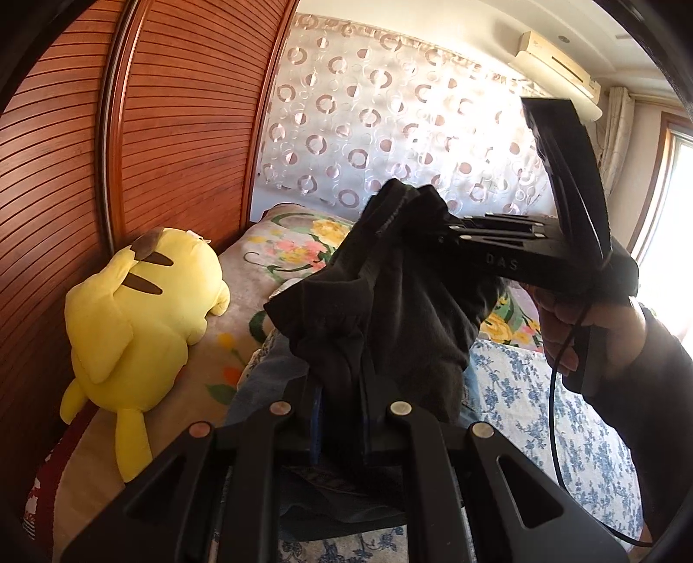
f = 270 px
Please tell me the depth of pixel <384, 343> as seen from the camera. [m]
0.152 meters

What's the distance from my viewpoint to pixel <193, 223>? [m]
0.704 meters

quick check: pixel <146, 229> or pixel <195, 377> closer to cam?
pixel <195, 377>

